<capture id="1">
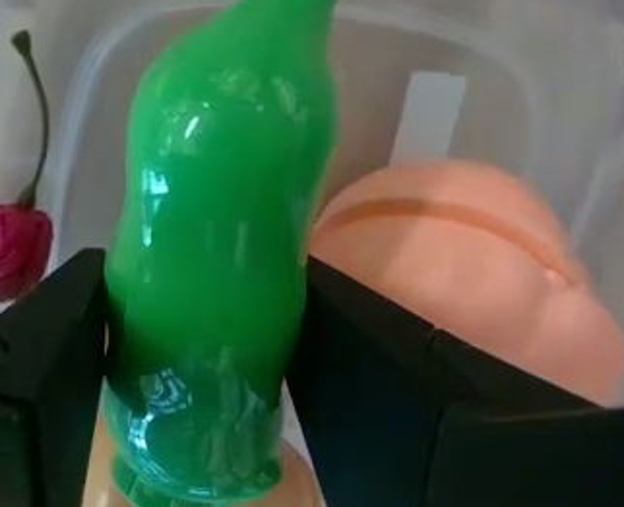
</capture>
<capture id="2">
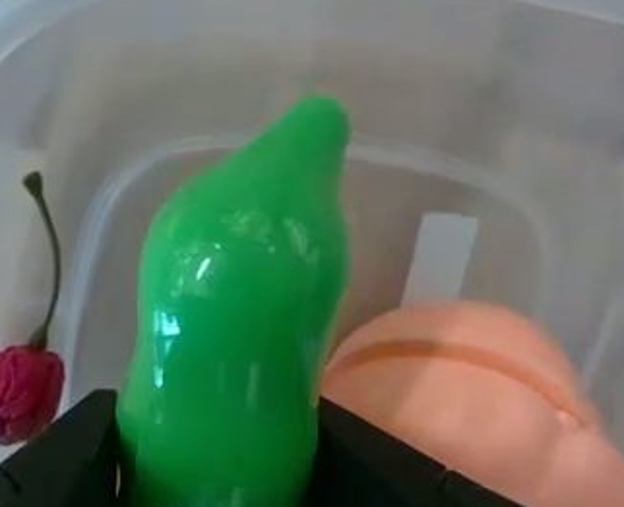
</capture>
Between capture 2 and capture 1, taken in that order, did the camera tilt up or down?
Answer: down
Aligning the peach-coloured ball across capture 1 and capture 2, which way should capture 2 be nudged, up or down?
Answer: up
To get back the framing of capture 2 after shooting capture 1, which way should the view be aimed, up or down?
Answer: up
